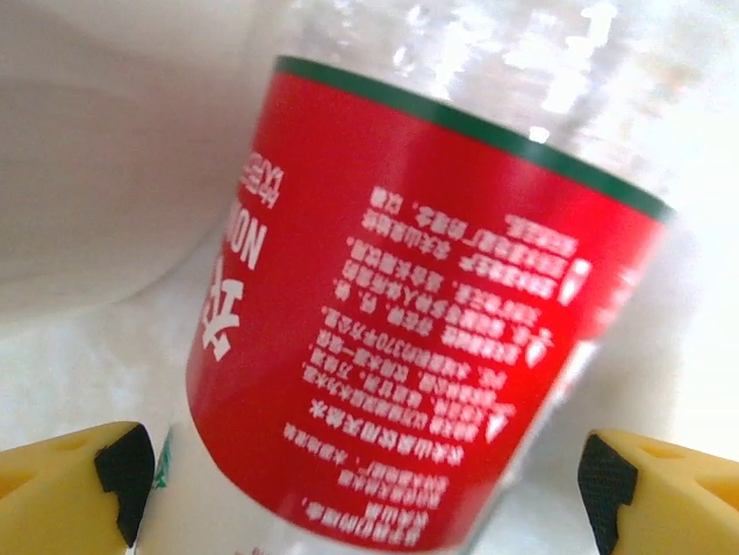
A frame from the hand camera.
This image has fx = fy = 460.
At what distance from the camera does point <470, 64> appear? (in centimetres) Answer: 10.2 centimeters.
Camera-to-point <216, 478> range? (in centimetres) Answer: 6.5 centimeters.
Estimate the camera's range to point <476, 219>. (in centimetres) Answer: 5.3 centimeters.
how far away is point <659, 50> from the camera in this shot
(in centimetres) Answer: 9.0 centimeters.
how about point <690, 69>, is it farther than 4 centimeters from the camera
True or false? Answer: True.
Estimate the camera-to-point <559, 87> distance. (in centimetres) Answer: 9.6 centimeters.
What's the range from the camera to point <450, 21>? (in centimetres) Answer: 10.2 centimeters.
